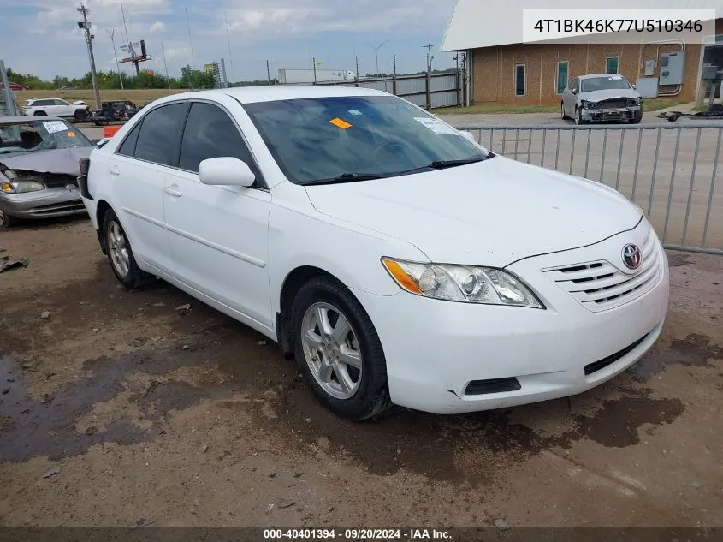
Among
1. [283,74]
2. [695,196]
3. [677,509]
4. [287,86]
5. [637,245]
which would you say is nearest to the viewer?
[677,509]

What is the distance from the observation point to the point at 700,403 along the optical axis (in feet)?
10.5

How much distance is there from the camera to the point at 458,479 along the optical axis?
272 cm

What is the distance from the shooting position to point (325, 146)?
363 cm

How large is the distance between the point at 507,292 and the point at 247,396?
175cm

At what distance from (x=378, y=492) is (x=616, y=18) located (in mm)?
31170

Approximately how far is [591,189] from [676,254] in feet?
9.12

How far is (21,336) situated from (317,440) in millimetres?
2931

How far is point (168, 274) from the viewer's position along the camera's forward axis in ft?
15.0

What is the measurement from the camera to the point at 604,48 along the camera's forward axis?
2933 centimetres

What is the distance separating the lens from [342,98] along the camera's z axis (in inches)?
165

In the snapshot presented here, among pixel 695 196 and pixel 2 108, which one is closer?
pixel 695 196

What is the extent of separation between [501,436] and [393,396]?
0.65m

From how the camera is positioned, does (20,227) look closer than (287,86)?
No

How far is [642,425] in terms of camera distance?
120 inches

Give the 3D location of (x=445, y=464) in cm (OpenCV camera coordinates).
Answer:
(40, 91, 283)

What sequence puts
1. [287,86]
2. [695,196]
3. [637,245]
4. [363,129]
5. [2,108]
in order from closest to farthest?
1. [637,245]
2. [363,129]
3. [287,86]
4. [695,196]
5. [2,108]

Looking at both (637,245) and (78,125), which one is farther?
(78,125)

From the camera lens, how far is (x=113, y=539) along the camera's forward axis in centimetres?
247

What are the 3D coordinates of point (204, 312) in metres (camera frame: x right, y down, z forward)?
(-1.27, 0.34, 4.88)

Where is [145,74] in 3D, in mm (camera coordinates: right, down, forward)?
(-27860, -25317, 77438)

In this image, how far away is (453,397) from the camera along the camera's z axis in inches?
105

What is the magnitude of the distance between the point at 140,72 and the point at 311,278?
8515 cm
